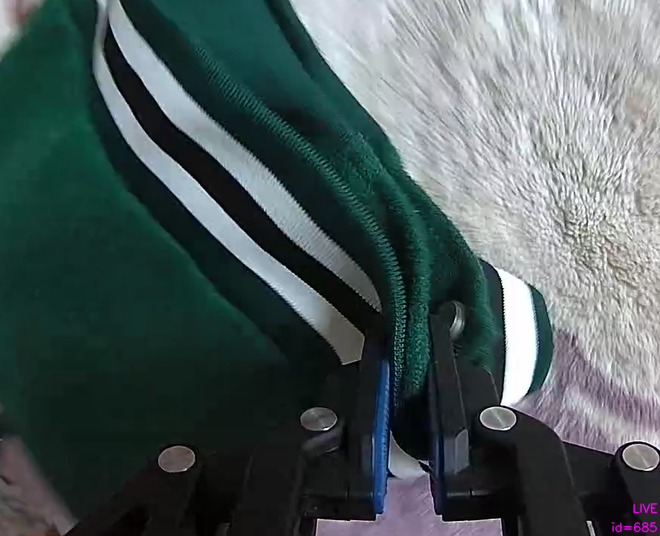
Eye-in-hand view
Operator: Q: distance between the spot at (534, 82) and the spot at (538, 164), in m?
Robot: 0.041 m
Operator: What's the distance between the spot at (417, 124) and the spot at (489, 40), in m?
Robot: 0.055 m
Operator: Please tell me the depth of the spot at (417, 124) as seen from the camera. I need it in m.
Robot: 0.210 m
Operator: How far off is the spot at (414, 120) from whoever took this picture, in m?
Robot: 0.210 m
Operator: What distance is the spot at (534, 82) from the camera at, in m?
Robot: 0.191 m
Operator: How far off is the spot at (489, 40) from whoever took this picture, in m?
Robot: 0.192 m
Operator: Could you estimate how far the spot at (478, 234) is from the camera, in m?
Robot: 0.208 m
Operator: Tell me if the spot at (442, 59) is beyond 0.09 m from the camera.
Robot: Yes
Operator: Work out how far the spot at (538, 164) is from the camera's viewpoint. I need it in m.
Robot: 0.198 m
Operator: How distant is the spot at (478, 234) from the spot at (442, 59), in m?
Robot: 0.086 m
